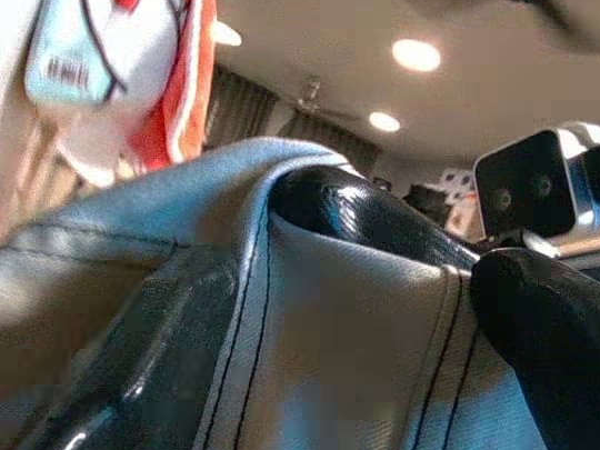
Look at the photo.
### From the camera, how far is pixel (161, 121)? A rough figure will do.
around 367 mm

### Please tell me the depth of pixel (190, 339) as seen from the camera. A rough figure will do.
around 72 mm

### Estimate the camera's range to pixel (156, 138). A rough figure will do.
around 371 mm

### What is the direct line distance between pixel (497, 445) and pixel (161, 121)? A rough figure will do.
around 341 mm

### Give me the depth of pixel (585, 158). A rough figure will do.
around 158 mm

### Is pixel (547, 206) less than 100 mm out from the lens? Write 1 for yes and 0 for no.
0

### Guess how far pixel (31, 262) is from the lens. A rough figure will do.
around 103 mm

